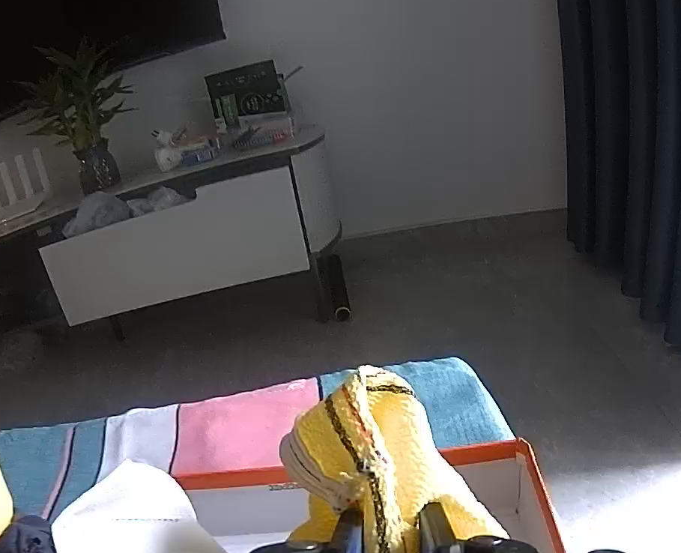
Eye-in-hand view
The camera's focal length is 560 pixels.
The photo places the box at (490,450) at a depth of 253 mm.
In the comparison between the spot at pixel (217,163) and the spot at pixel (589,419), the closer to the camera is the spot at pixel (589,419).
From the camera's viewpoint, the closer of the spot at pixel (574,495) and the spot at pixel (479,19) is the spot at pixel (574,495).
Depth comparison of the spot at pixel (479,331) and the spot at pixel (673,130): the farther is the spot at pixel (479,331).
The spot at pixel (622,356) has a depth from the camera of 1008 mm.
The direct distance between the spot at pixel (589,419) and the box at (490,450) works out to 727 mm.
